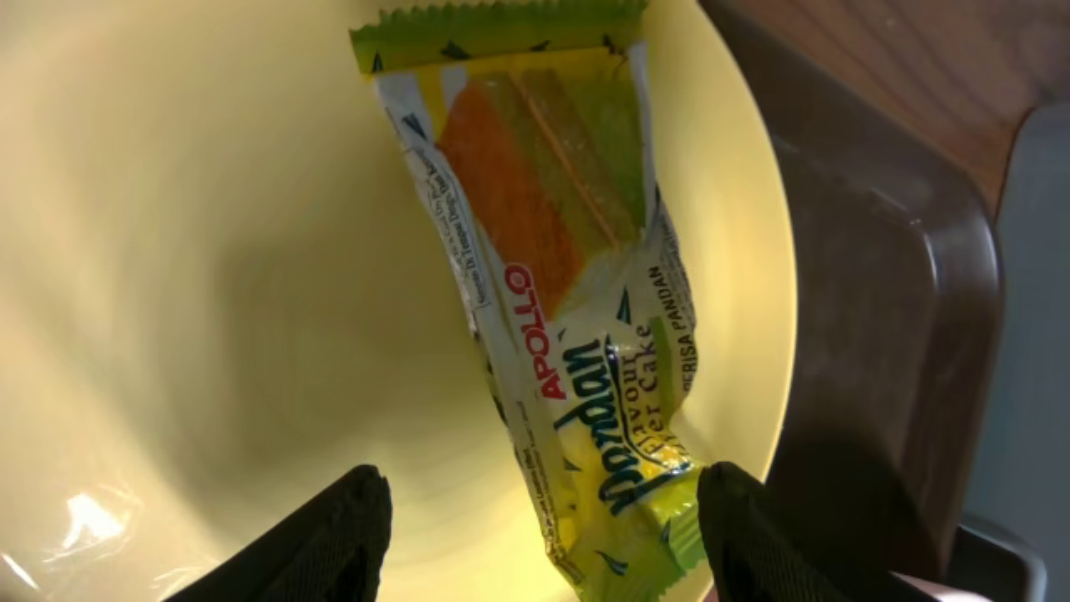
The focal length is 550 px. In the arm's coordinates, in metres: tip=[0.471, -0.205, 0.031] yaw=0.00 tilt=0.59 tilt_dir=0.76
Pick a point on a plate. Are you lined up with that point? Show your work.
Plate: pixel (239, 353)
Spot straight below the gripper: (471, 439)
Offset right in the image ≈ -0.047 m
Offset up in the image ≈ 0.023 m
Image right, in the arm's axes = (cos(yaw), sin(yaw)) = (cos(0.00), sin(0.00)) = (1.000, 0.000)
Image up, in the arm's axes = (-sin(yaw), cos(yaw)) = (0.000, 1.000)
Move = offset right · image right + offset up · image up = -0.047 · (1.000, 0.000) + 0.023 · (0.000, 1.000) = (-0.047, 0.023) m
Goal = tip + move = (0.471, -0.205) + (-0.047, 0.023) = (0.424, -0.182) m
Distance to move = √((-0.047)² + 0.023²) = 0.052 m
Lined up (within 0.02 m)? 0.052 ≥ 0.02, so no
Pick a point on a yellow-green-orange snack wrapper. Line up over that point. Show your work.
Yellow-green-orange snack wrapper: pixel (510, 81)
Spot straight below the gripper: (471, 439)
Offset right in the image ≈ 0.000 m
Offset up in the image ≈ 0.074 m
Image right, in the arm's axes = (cos(yaw), sin(yaw)) = (cos(0.00), sin(0.00)) = (1.000, 0.000)
Image up, in the arm's axes = (-sin(yaw), cos(yaw)) = (0.000, 1.000)
Move = offset right · image right + offset up · image up = 0.000 · (1.000, 0.000) + 0.074 · (0.000, 1.000) = (0.000, 0.074) m
Goal = tip + move = (0.471, -0.205) + (0.000, 0.074) = (0.471, -0.131) m
Distance to move = √(0.000² + 0.074²) = 0.074 m
Lined up already (within 0.02 m)? 0.074 ≥ 0.02, so no
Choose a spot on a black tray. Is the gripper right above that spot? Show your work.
Black tray: pixel (900, 283)
Spot straight below the gripper: (471, 439)
Offset right in the image ≈ 0.152 m
Offset up in the image ≈ 0.035 m
Image right, in the arm's axes = (cos(yaw), sin(yaw)) = (cos(0.00), sin(0.00)) = (1.000, 0.000)
Image up, in the arm's axes = (-sin(yaw), cos(yaw)) = (0.000, 1.000)
Move = offset right · image right + offset up · image up = 0.152 · (1.000, 0.000) + 0.035 · (0.000, 1.000) = (0.152, 0.035) m
Goal = tip + move = (0.471, -0.205) + (0.152, 0.035) = (0.623, -0.170) m
Distance to move = √(0.152² + 0.035²) = 0.156 m
Lined up (within 0.02 m)? 0.156 ≥ 0.02, so no
